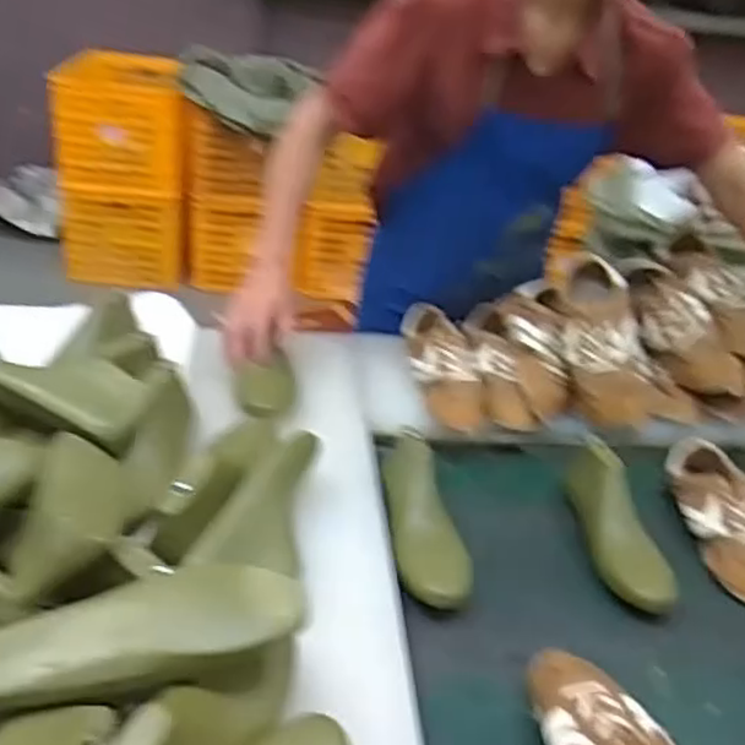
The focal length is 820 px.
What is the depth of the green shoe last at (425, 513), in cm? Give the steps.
Edge pixels: (397, 434), (458, 609)
Real size: about 21.2 cm
Size in pixels = sqrt((458 - 397)^2 + (609 - 434)^2) = 185 px
Distance = focal length * real size / size in pixels = 820 * 21.2 / 185 = 94.0 cm
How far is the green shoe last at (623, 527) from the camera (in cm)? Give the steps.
Edge pixels: (585, 437), (666, 614)
Real size: about 22.9 cm
Size in pixels = sqrt((666 - 585)^2 + (614 - 437)^2) = 195 px
Distance = focal length * real size / size in pixels = 820 * 22.9 / 195 = 96.3 cm
